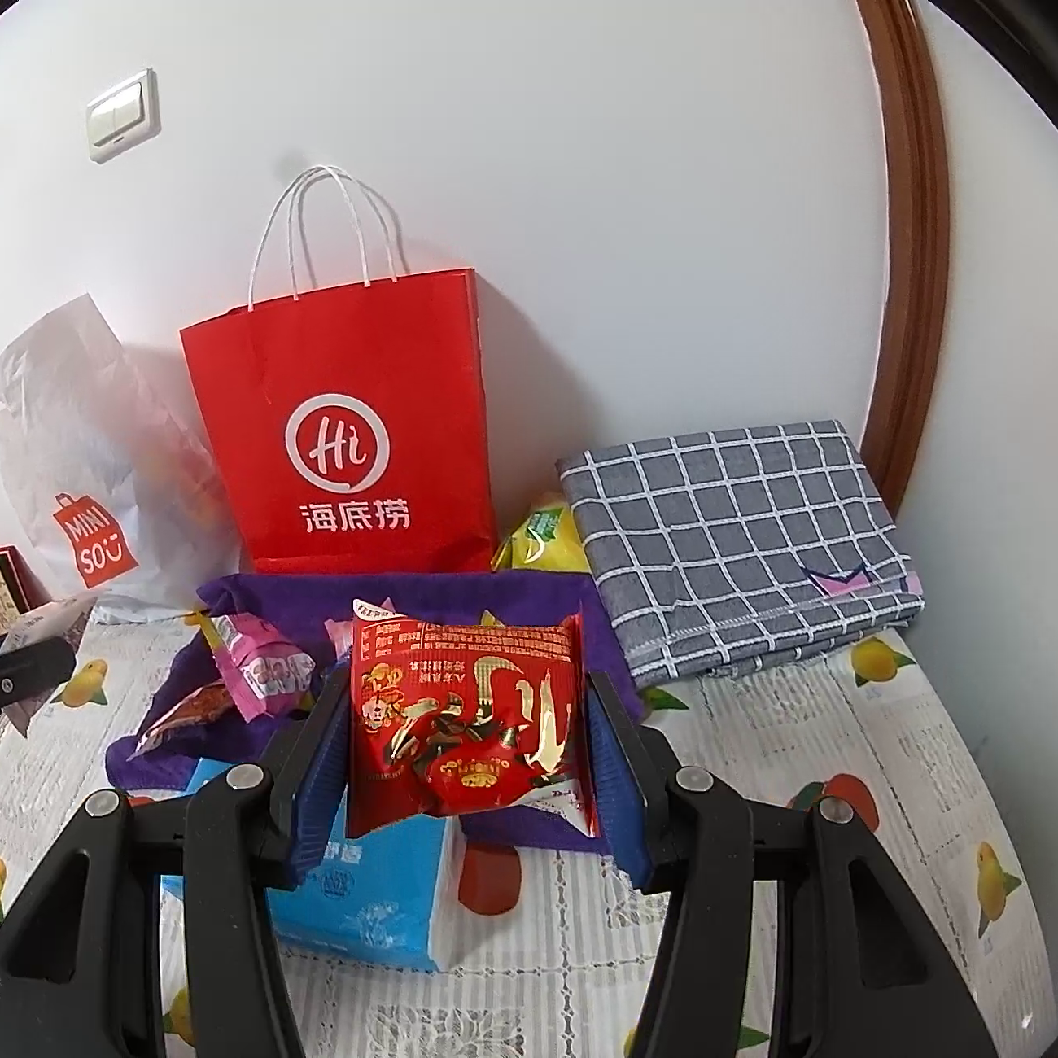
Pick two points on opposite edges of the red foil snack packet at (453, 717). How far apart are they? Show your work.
Real size ≈ 4.8 cm
Endpoints: (351, 719), (580, 716)
Size in the image = sqrt((580 - 351)^2 + (719 - 716)^2) = 229 px
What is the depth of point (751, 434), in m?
0.432
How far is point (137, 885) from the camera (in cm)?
5.3
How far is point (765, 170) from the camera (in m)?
0.299
